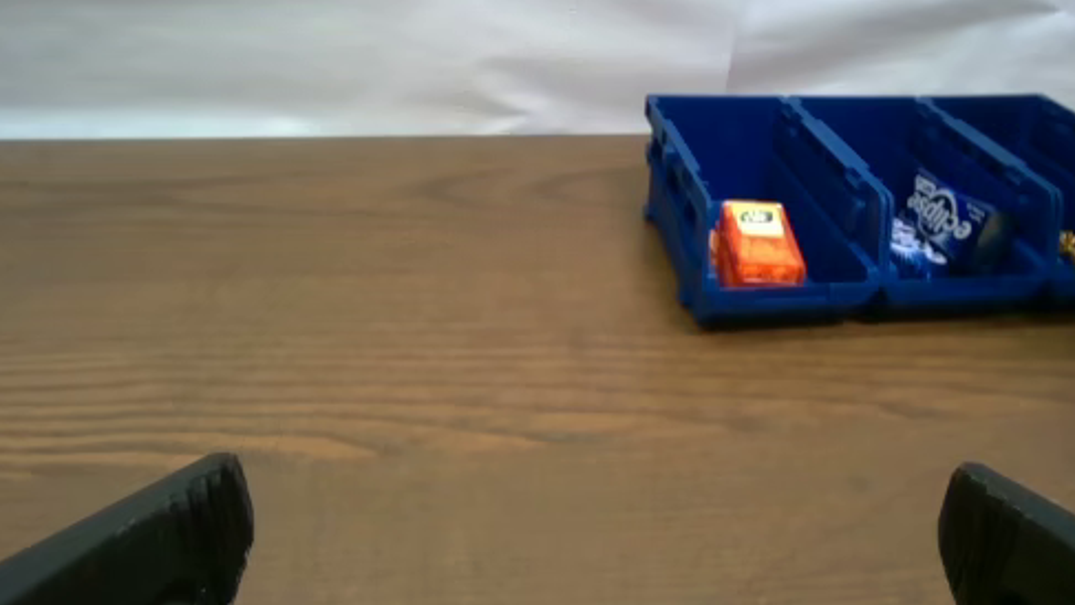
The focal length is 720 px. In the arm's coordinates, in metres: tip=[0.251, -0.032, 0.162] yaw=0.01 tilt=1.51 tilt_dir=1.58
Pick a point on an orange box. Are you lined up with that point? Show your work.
Orange box: pixel (756, 252)
Spot straight below the gripper: below the image
Error right in the image ~ 0.084 m
Error up in the image ~ 0.273 m
Image right, in the arm's axes = (cos(yaw), sin(yaw)) = (cos(0.01), sin(0.01)) = (1.000, 0.010)
Image up, in the arm's axes = (-sin(yaw), cos(yaw)) = (-0.010, 1.000)
Move = error right * image right + error up * image up = 0.084 * (1.000, 0.010) + 0.273 * (-0.010, 1.000) = (0.081, 0.274) m
New position = tip + move = (0.251, -0.032) + (0.081, 0.274) = (0.332, 0.242) m
Distance to move = sqrt(0.081**2 + 0.274**2) = 0.286 m
Lined up (within 0.02 m)? 0.286 >= 0.02, so no
